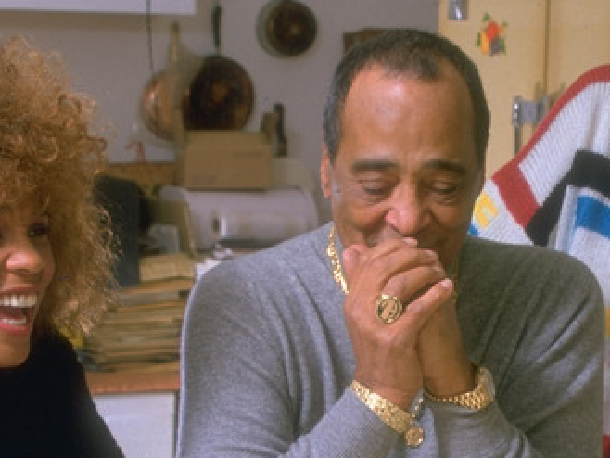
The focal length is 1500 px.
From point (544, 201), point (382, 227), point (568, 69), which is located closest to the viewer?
point (382, 227)

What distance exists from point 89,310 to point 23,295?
0.21m

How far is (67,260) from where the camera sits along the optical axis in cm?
181

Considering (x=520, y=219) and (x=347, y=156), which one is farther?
(x=520, y=219)

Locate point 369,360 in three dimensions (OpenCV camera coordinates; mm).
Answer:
(67, 136, 1546)

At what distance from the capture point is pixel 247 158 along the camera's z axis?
4.42 metres

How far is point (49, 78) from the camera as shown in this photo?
1.81m

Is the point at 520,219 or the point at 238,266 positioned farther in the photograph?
the point at 520,219

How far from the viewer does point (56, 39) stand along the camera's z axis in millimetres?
4479

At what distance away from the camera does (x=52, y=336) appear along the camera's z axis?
183 centimetres

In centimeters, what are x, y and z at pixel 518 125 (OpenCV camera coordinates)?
(50, -24, 350)

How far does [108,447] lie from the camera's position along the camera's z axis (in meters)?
1.82

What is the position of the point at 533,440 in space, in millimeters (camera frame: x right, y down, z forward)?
(260, 241, 1700)

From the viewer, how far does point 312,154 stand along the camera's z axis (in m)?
4.79

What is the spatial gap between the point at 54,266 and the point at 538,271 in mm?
570

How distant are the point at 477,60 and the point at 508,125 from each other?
0.21m

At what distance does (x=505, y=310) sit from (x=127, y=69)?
2.94m

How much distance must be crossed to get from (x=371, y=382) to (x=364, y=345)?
0.04 metres

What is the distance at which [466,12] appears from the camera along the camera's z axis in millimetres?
3678

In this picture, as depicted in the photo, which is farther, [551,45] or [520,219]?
[551,45]

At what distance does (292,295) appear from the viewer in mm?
1695

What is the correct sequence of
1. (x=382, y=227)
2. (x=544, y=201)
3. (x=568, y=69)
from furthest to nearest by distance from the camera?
(x=568, y=69), (x=544, y=201), (x=382, y=227)

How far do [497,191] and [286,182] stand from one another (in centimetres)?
245
